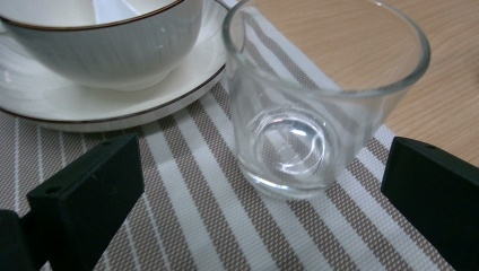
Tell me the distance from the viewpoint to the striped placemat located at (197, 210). about 13.5 centimetres
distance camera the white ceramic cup about 12.9 centimetres
